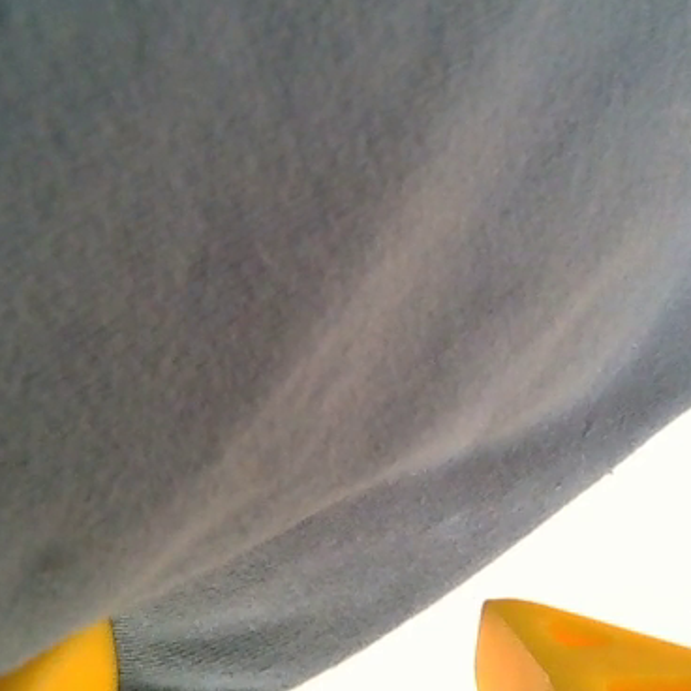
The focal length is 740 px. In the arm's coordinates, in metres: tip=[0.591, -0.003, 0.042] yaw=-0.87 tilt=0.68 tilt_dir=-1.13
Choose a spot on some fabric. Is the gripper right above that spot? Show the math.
Fabric: at (186, 273)
Going straight down, the gripper lands at: (213, 556)
Offset right in the picture ≈ -0.003 m
Offset up in the picture ≈ 0.048 m
Picture right, in the arm's axes = (cos(yaw), sin(yaw)) = (cos(-0.87), sin(-0.87)) = (0.645, -0.764)
Picture up, in the arm's axes = (-sin(yaw), cos(yaw)) = (0.764, 0.645)
Move = offset right · picture right + offset up · picture up = -0.003 · (0.645, -0.764) + 0.048 · (0.764, 0.645) = (0.035, 0.033) m
Goal = tip + move = (0.591, -0.003) + (0.035, 0.033) = (0.626, 0.030) m
Distance to move = √(0.035² + 0.033²) = 0.048 m
Lined up (within 0.02 m)? 0.048 ≥ 0.02, so no
